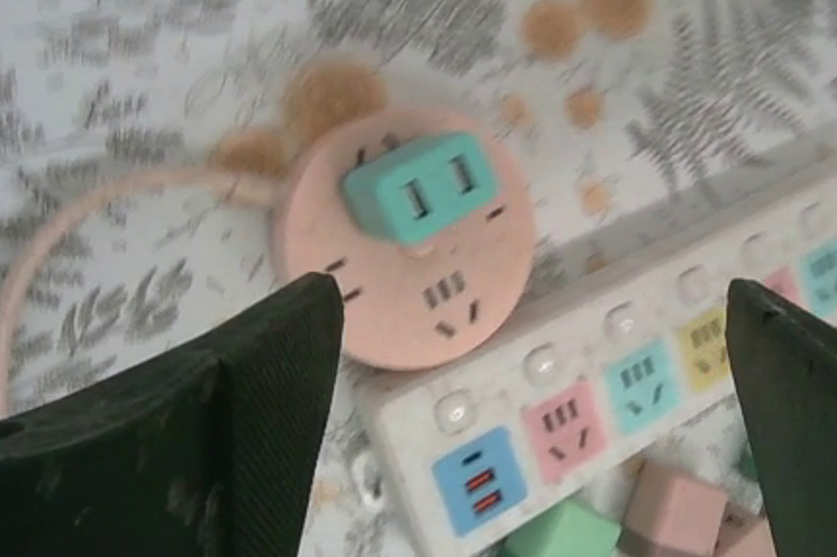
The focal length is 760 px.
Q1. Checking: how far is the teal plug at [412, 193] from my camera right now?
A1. 24.6 cm

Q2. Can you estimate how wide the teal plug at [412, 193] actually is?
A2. 3.1 cm

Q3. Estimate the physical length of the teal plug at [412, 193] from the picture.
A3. 5.0 cm

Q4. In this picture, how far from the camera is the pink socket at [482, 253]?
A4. 30.5 cm

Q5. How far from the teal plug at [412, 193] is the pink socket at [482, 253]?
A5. 6.7 cm

